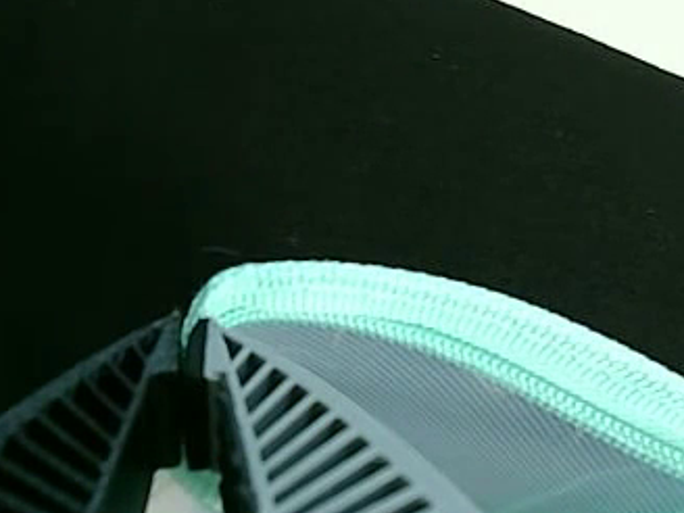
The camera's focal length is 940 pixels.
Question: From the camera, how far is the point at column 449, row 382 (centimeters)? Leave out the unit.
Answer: 17.1

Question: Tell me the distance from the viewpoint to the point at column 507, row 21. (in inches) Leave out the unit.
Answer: 10.5

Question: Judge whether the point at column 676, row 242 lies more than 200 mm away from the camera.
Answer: Yep.

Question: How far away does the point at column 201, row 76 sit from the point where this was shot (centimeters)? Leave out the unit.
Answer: 24.6

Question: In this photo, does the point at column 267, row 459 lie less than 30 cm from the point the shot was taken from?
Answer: Yep.

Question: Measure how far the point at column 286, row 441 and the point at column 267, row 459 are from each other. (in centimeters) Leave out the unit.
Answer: 0.4

